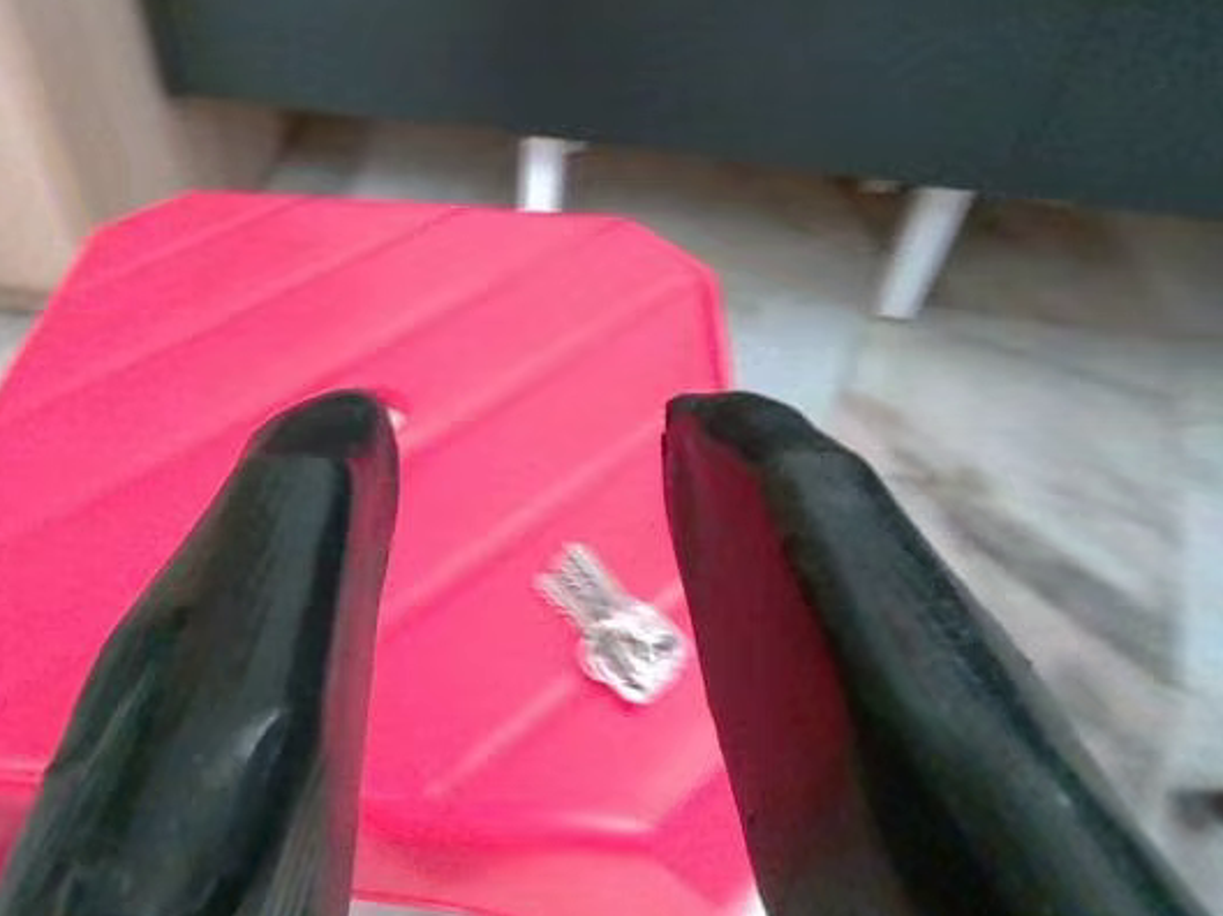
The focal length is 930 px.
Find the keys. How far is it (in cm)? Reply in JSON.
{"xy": [609, 625], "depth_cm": 23.4}
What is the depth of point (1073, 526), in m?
0.813
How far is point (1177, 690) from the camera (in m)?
0.707
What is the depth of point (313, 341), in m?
0.317
